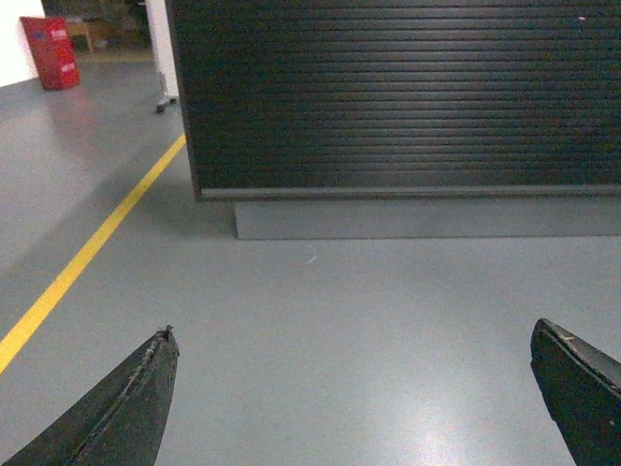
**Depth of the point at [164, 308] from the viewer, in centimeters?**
103.1cm

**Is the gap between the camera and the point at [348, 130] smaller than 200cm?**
yes

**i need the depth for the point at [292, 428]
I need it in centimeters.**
73.4cm

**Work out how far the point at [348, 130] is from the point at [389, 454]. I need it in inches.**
28.9in

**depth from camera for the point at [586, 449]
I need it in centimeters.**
8.1cm

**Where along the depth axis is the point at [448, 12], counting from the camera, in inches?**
37.8in

